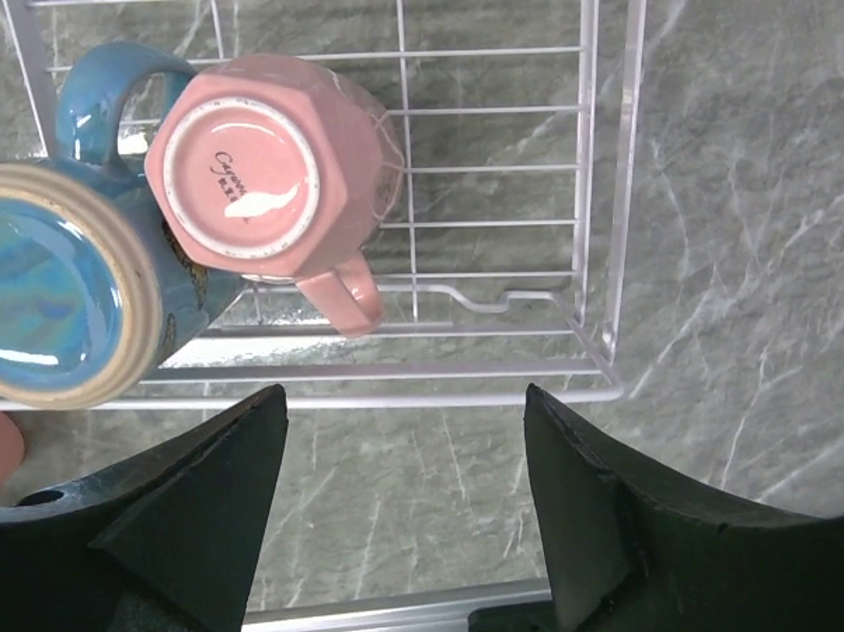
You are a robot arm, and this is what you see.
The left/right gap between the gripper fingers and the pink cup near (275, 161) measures 38 millimetres left.
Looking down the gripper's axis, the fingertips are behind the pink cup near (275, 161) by 61 millimetres.
